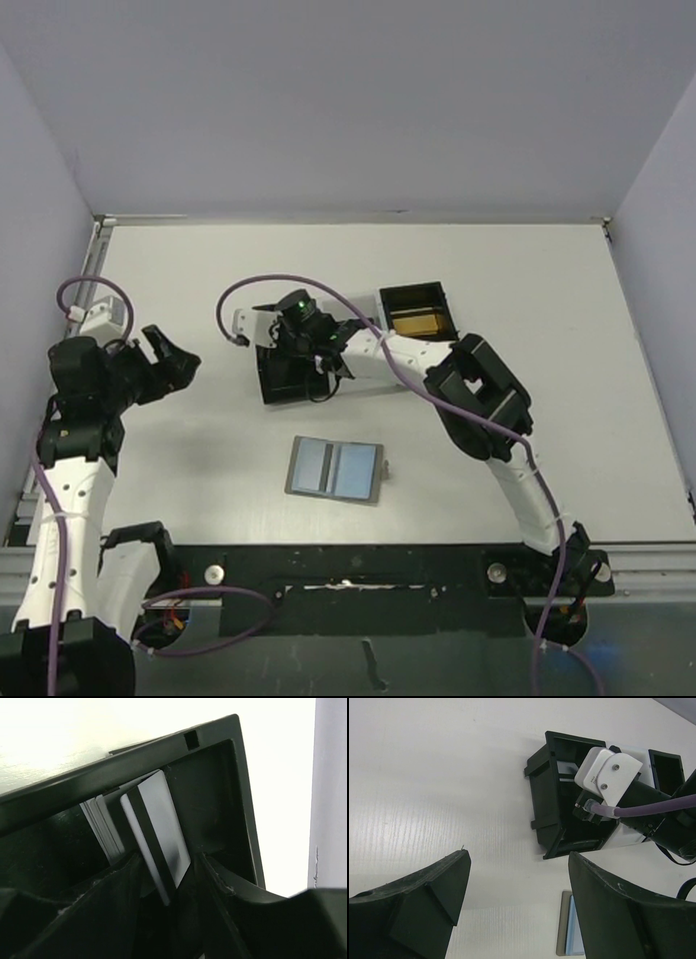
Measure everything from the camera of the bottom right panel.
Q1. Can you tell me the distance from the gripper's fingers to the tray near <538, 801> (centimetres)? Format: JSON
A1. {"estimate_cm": 19.3}

